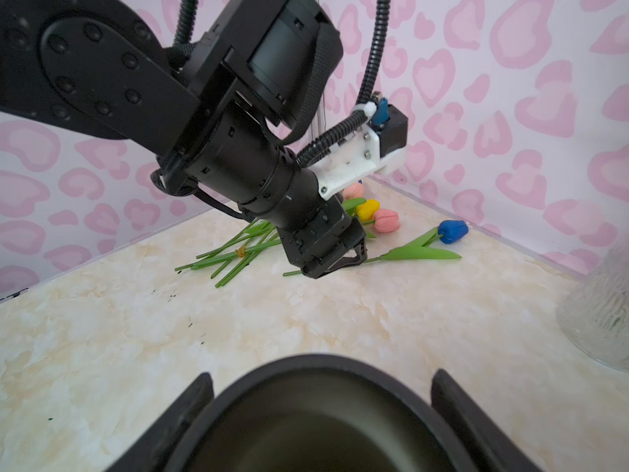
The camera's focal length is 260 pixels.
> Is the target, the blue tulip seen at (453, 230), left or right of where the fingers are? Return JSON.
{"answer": "right"}
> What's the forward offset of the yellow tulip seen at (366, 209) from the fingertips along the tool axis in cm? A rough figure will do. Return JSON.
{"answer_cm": 35}
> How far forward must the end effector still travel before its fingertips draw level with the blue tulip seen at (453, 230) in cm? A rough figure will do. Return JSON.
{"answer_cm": 29}
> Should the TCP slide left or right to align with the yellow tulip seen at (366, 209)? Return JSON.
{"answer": "right"}
